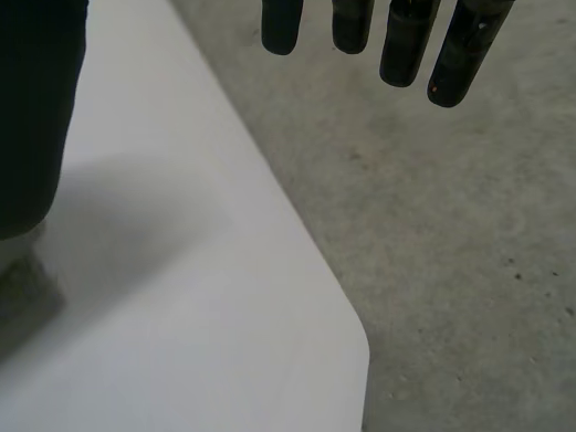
(1) Estimate depth: the spot at pixel (397, 217). Use cm. Digits only.
Solution: 56.5
(2) Estimate depth: the spot at pixel (444, 136). Use cm. Digits only.
Solution: 51.5
(3) Estimate depth: the spot at pixel (311, 217). Use cm. Digits only.
Solution: 60.2
(4) Estimate depth: the spot at pixel (217, 50). Use cm. Digits only.
Solution: 56.3
